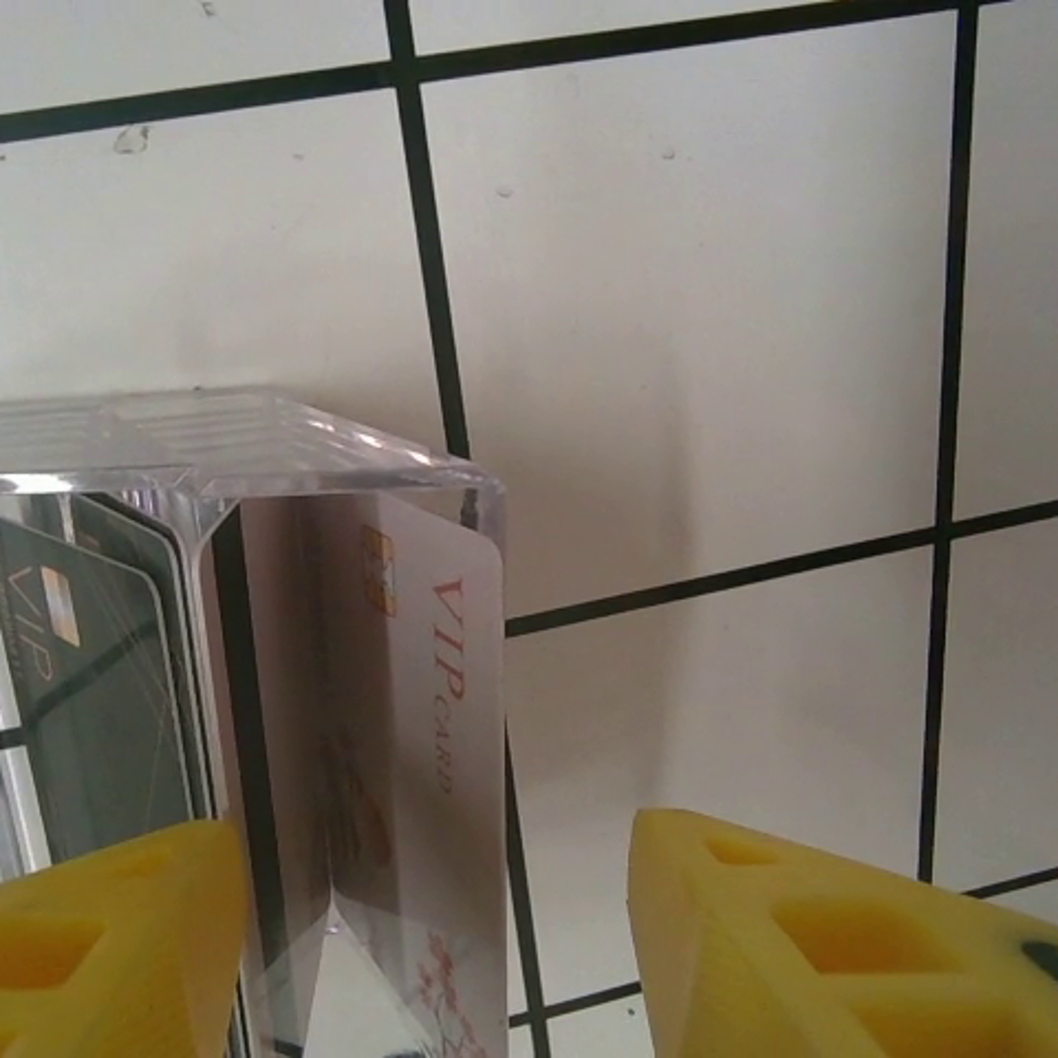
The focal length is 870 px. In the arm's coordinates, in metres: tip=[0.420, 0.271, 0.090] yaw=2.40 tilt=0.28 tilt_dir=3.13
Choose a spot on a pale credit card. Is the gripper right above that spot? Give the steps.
Pale credit card: at (400, 708)
Spot straight below the gripper: (392, 744)
Gap right in the picture ≈ 0.002 m
Gap up in the picture ≈ 0.004 m
Picture right, in the arm's axes = (cos(yaw), sin(yaw)) = (cos(2.40), sin(2.40)) = (-0.737, 0.675)
Picture up, in the arm's axes = (-sin(yaw), cos(yaw)) = (-0.675, -0.737)
Move = gap right * picture right + gap up * picture up = 0.002 * (-0.737, 0.675) + 0.004 * (-0.675, -0.737) = (-0.004, -0.002) m
Goal = tip + move = (0.420, 0.271) + (-0.004, -0.002) = (0.416, 0.269) m
Distance to move = sqrt((-0.004)^2 + (-0.002)^2) = 0.004 m
Lined up (within 0.02 m)? 0.004 < 0.02, so yes
